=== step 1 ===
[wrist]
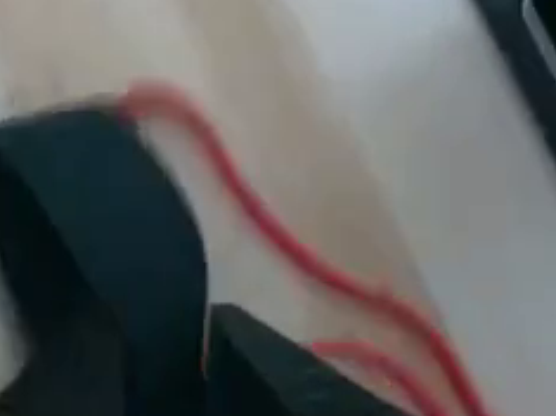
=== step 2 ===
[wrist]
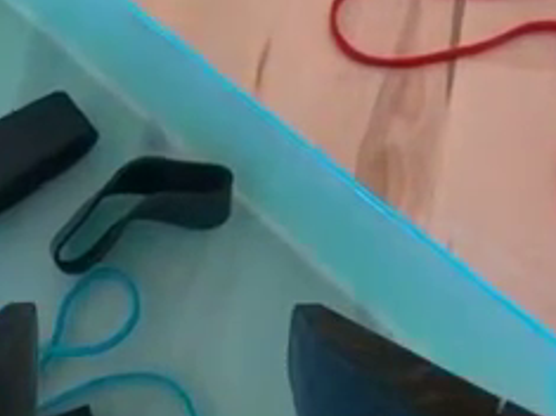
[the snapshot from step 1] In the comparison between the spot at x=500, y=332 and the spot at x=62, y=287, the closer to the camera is the spot at x=62, y=287.
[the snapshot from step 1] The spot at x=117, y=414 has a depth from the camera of 74 millimetres.
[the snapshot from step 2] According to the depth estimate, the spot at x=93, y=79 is 240 millimetres from the camera.
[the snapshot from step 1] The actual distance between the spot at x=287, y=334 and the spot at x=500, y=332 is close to 58 millimetres.
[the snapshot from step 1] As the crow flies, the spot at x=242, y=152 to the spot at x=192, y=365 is 56 millimetres.
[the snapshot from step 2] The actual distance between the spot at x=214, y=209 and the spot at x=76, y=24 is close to 77 millimetres.
